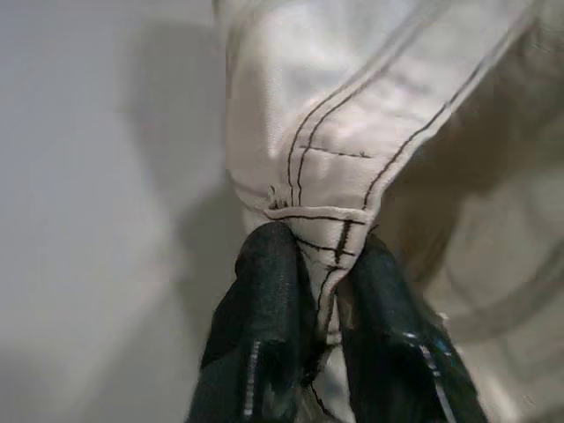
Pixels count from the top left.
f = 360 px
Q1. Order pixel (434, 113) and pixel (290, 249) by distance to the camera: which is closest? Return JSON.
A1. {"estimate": "pixel (290, 249)"}

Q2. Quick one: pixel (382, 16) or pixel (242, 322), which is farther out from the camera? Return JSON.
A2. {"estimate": "pixel (382, 16)"}

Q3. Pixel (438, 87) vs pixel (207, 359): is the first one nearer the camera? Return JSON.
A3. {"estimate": false}

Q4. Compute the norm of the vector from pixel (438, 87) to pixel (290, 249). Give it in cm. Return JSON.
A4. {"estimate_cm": 7.3}

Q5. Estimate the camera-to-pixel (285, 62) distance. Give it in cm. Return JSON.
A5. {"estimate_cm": 10.9}

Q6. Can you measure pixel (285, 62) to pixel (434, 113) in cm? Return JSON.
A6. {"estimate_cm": 4.7}

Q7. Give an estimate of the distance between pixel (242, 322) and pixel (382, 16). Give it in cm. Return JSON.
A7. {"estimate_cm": 11.0}

